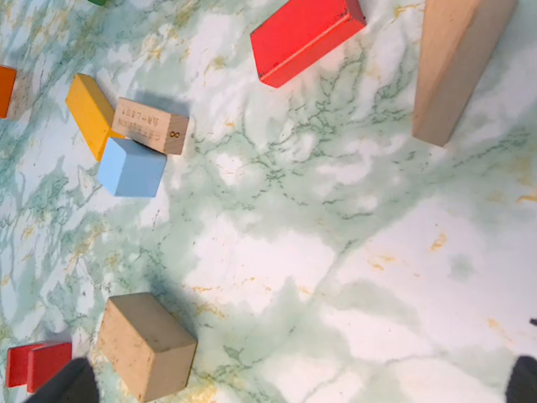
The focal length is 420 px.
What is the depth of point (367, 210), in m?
0.188
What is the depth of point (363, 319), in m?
0.182
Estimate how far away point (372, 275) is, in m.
0.182
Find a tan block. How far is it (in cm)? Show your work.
Pixel: (146, 344)
Endpoints: (114, 295), (179, 390)
Span in pixels = sqrt((179 - 114)^2 + (390 - 295)^2) = 115 px
Actual span: about 6.3 cm
Depth = focal length * actual span / span in pixels = 420 * 6.3 / 115 = 23.0 cm
